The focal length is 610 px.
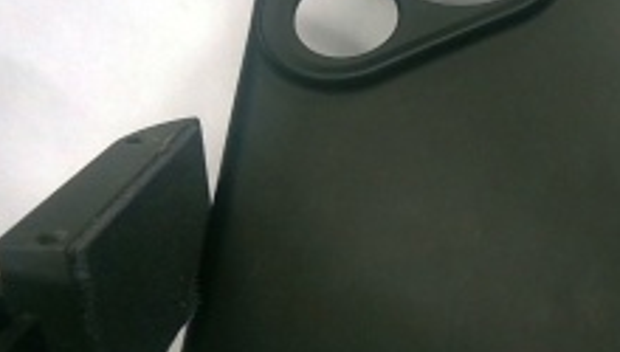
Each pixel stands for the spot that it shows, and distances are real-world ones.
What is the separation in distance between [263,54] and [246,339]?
4.3 cm

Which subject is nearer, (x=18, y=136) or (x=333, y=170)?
(x=333, y=170)

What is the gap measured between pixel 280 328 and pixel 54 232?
1.20 inches

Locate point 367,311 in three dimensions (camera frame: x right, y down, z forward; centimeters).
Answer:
(0.8, 1.8, 8.2)

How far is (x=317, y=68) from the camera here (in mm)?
93

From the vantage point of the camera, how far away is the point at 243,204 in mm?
90

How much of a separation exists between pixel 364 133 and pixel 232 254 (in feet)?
0.084

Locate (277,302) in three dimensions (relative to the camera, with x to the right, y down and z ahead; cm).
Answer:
(-0.4, 1.7, 8.4)

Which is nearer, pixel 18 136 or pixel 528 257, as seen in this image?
pixel 528 257

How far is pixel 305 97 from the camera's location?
9.4cm

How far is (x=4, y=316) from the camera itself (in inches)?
2.76

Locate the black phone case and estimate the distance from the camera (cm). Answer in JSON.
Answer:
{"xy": [449, 249], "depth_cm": 8.3}

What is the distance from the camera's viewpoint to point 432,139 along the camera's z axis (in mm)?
89

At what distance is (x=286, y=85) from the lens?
96 mm

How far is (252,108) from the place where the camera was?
0.313ft

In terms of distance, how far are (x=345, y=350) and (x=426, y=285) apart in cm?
1.4

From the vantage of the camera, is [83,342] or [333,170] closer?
[83,342]

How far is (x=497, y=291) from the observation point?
8.0 cm
